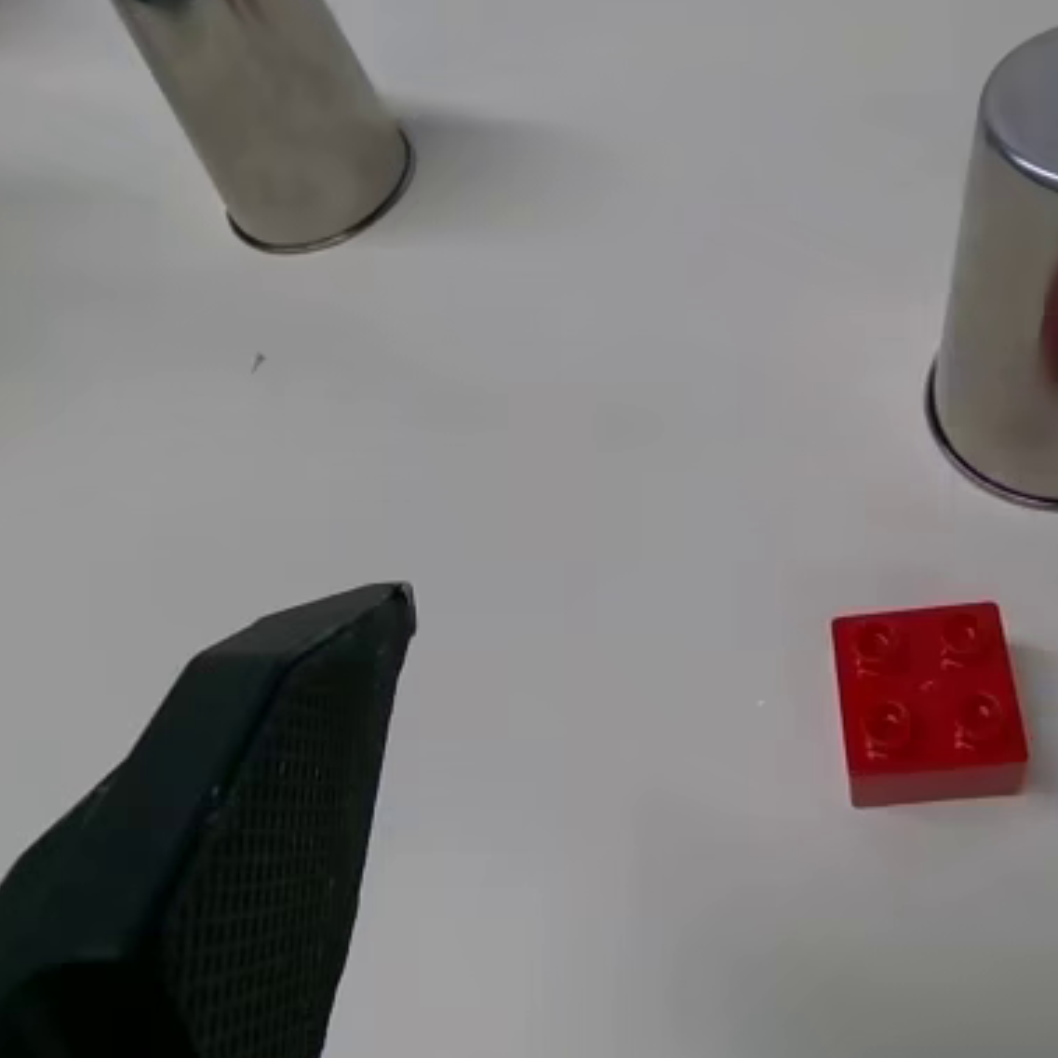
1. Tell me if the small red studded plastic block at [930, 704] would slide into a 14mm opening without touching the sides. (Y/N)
N.
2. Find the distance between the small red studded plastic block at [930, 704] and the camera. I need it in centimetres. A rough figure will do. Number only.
19
